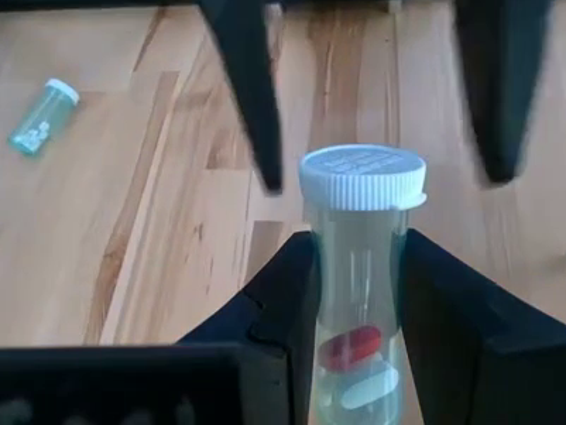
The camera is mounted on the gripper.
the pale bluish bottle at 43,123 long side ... 0.063 m
